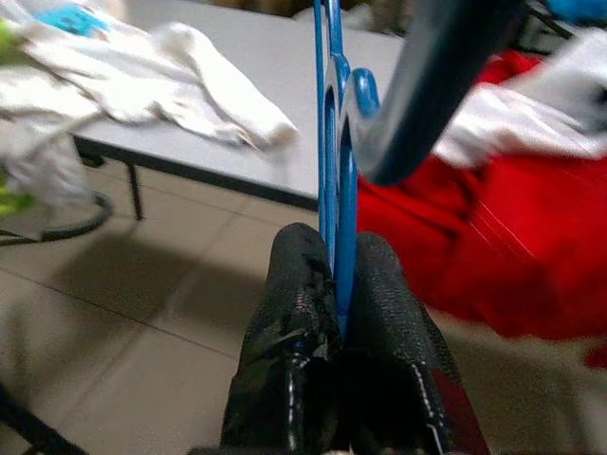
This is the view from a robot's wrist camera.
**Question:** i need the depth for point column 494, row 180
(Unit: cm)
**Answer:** It's about 25.9 centimeters away.

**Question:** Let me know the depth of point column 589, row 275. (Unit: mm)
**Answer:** Around 241 millimeters.

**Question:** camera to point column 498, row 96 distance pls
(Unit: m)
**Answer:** It's about 0.311 meters away.

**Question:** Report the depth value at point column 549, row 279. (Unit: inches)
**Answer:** The depth is 9.6 inches.

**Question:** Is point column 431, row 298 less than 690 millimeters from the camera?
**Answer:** Yes

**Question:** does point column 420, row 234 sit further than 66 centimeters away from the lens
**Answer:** No

